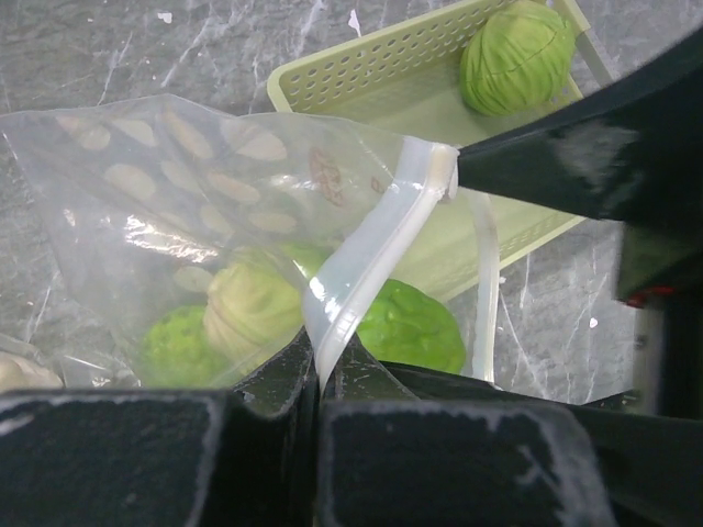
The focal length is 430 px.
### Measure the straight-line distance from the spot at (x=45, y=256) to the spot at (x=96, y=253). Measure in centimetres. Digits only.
3.8

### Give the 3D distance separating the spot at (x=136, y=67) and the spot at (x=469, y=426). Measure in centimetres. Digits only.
44.0

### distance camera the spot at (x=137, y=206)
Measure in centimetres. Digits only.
35.1

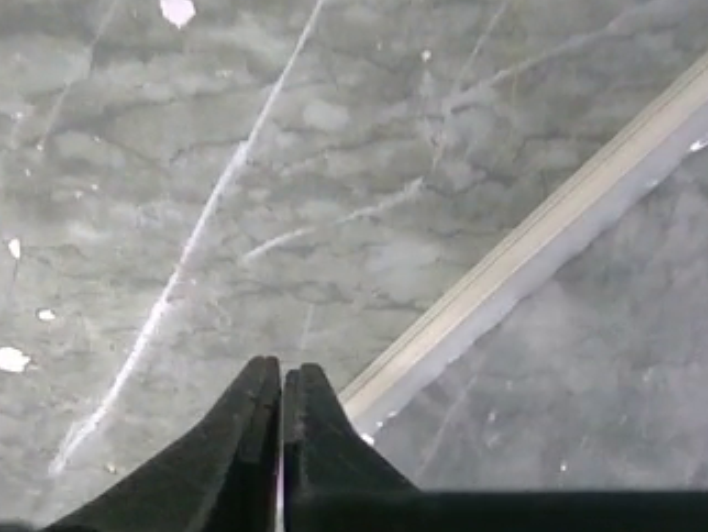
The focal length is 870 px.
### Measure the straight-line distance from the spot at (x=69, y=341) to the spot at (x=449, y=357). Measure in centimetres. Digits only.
9.3

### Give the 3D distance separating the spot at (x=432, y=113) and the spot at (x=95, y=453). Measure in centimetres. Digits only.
11.9

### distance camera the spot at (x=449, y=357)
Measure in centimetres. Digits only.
21.0

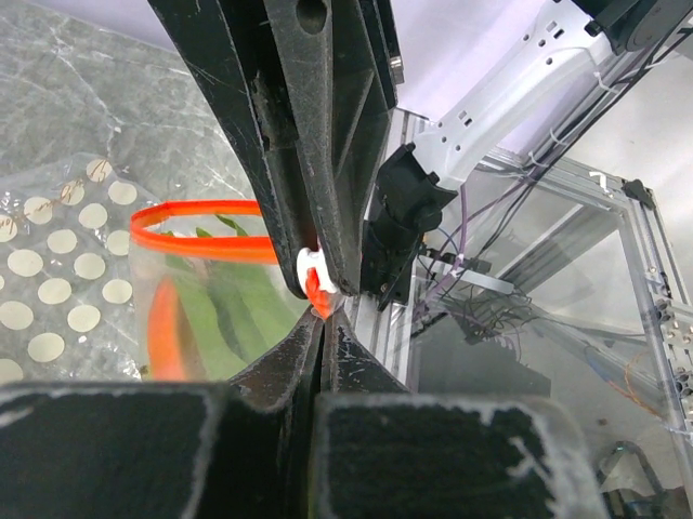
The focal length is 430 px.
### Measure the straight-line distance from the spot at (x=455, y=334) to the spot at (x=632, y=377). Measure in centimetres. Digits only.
38.6

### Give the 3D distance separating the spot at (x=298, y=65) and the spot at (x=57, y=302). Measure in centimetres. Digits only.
43.7

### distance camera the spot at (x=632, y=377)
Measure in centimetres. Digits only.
67.9

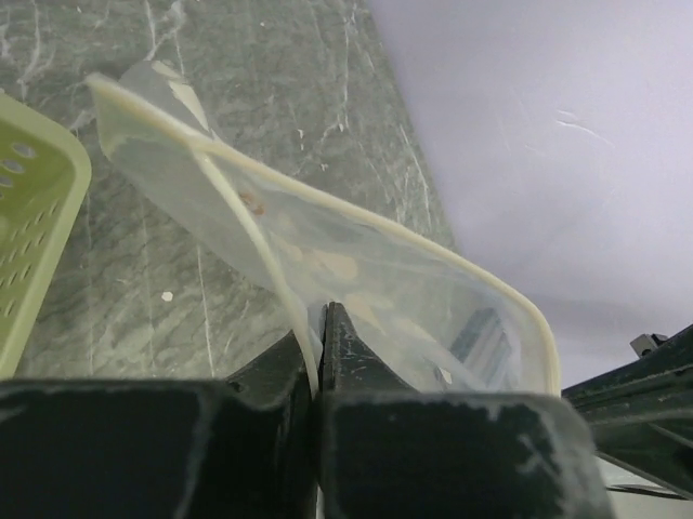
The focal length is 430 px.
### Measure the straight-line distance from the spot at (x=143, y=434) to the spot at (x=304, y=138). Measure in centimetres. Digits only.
42.5

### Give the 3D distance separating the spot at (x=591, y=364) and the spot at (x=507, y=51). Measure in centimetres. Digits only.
49.9

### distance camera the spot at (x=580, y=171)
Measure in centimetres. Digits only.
59.0

